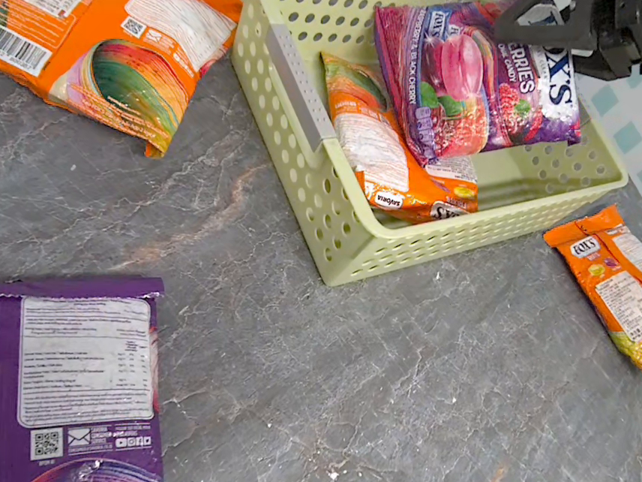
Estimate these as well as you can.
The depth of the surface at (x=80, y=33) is 0.326 m.
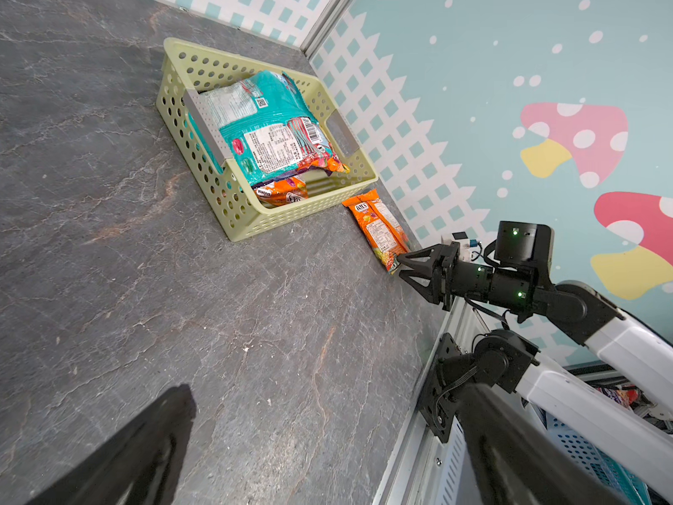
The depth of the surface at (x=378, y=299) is 0.496 m.
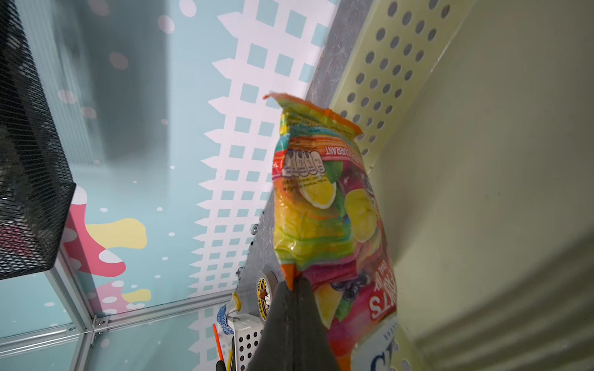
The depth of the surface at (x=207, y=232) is 0.570 m.
